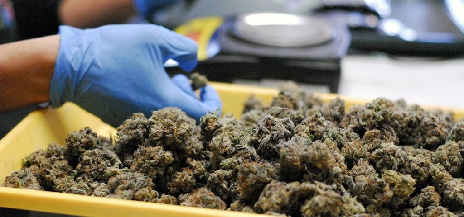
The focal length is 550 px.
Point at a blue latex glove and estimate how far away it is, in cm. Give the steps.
Location: (127, 73)
Endpoints: (57, 64), (217, 93)
Apparent size = sqrt((217 - 57)^2 + (93 - 64)^2) = 163 px
True size: about 16.0 cm
Depth = focal length * true size / apparent size = 550 * 16.0 / 163 = 54.0 cm
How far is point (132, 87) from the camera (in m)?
0.537
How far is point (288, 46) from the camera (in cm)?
77.0
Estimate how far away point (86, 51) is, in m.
0.534
